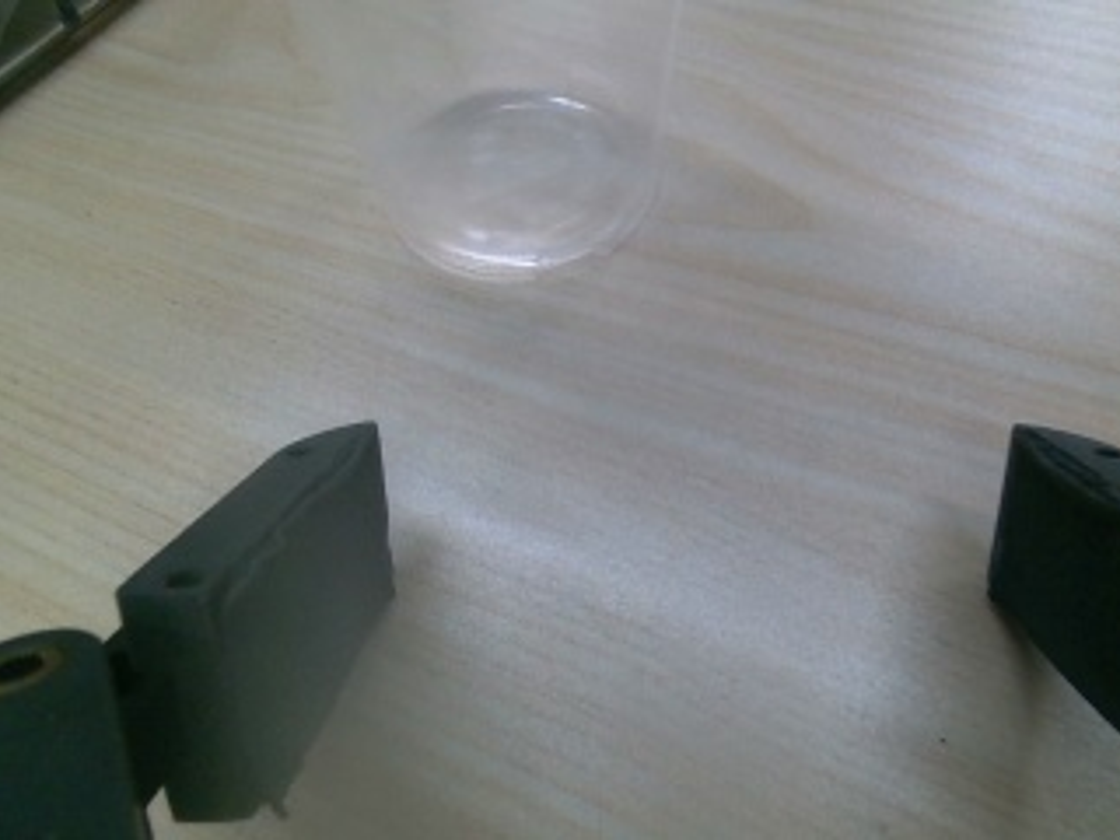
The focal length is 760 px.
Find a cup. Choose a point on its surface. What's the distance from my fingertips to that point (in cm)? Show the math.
Where the fingertips would meet: pixel (685, 463), depth ≈ 11.2 cm
Cup: pixel (505, 92), depth ≈ 14.8 cm
Forward = object depth − fingertip depth = 14.8 − 11.2 = 3.6 cm
Right of the fingertips ≈ -3.2 cm
Down from the fingertips ≈ -7.0 cm
Total distance = √(forward² + right² + down²) = √(3.6² + (-3.2)² + (-7.0)²) = 8.5 cm
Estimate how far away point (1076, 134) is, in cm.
14.7
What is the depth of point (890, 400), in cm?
11.9
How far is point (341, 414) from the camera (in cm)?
11.8
